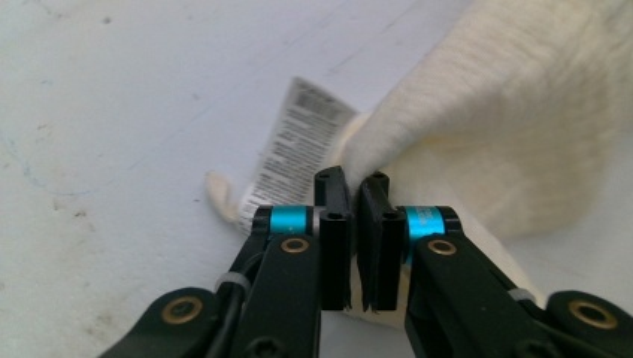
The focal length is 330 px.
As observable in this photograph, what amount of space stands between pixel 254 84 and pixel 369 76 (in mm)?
67

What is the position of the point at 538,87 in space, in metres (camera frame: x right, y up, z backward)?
(0.083, 0.035, -0.121)

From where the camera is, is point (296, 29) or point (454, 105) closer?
point (454, 105)

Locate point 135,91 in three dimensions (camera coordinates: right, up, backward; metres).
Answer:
(-0.108, 0.052, -0.192)

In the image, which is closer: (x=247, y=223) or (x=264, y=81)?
(x=247, y=223)

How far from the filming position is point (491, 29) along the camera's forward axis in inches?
4.89

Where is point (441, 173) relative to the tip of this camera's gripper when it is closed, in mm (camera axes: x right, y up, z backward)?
(44, 10, -26)

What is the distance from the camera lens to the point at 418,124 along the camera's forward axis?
0.386 ft

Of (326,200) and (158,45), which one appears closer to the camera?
(326,200)

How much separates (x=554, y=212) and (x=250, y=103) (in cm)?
15.9

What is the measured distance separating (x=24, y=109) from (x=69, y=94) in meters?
0.03

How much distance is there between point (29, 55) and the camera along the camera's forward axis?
209 mm

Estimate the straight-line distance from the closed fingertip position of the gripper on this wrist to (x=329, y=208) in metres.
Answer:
0.03

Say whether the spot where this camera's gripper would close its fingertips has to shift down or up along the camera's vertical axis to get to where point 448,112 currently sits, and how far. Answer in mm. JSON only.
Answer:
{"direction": "up", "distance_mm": 32}

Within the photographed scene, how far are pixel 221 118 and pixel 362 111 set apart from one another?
0.08 m

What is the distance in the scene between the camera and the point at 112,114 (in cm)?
18.5

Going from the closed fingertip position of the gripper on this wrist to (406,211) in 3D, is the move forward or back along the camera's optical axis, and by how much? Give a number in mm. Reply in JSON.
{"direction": "back", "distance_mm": 29}

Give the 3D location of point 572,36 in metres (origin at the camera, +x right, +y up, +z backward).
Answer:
(0.098, 0.055, -0.123)

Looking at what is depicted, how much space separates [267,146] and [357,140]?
0.216ft

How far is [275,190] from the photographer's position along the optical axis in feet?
0.52

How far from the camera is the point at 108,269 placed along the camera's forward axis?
145mm

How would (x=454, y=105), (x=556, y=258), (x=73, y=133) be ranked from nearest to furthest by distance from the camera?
1. (x=454, y=105)
2. (x=556, y=258)
3. (x=73, y=133)

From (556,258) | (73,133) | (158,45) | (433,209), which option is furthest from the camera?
(158,45)

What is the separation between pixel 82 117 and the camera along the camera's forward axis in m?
0.18

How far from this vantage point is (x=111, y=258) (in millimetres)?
147

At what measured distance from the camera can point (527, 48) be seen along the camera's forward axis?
0.392 ft

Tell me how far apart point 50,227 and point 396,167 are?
0.17 meters
